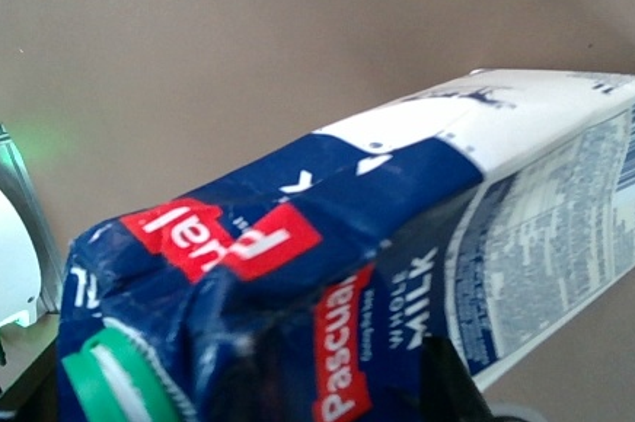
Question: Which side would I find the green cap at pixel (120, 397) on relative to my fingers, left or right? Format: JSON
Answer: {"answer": "left"}

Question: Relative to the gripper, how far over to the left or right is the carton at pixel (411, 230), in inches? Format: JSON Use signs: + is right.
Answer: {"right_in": 1.4}

